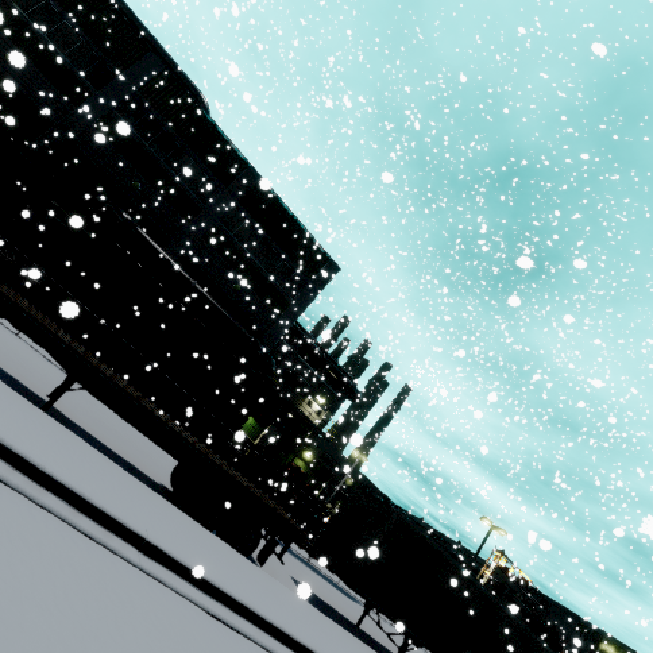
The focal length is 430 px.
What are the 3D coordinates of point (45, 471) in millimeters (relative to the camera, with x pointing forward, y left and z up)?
(5726, 3865, -1976)

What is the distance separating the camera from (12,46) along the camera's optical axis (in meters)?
21.2

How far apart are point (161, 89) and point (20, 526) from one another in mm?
26209

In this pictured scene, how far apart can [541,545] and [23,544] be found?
667 cm

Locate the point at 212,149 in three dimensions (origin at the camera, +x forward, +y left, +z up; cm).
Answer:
(2602, 701, 1081)

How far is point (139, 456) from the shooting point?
13.3m

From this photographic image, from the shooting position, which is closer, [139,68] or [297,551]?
[297,551]

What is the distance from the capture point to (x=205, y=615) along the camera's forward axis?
6298mm

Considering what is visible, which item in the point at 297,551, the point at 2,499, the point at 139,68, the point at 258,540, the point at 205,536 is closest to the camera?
the point at 2,499

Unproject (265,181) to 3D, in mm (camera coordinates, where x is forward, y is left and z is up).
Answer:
(6335, 925, 2142)

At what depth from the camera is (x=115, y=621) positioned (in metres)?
4.46

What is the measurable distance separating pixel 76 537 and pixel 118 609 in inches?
48.8

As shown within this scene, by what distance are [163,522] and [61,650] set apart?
14.3 ft

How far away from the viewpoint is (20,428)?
6415mm

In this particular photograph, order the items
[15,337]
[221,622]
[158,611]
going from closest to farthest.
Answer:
[158,611] < [221,622] < [15,337]

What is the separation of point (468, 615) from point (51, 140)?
2840 cm

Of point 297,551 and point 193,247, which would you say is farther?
point 193,247

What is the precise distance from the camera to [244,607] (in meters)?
7.13

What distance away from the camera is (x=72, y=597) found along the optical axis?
4.26 m

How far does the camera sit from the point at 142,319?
19567 millimetres

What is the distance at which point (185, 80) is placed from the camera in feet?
84.8

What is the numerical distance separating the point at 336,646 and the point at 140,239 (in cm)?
2045

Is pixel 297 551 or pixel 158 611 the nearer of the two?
pixel 158 611
